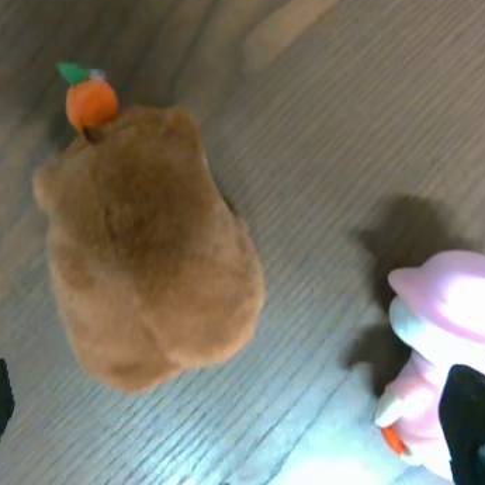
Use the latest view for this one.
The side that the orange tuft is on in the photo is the left.
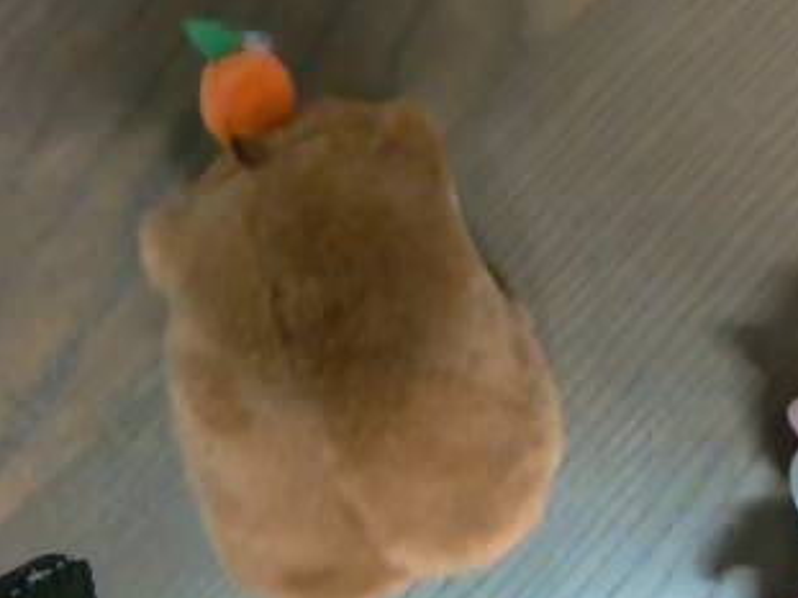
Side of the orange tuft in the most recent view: left.
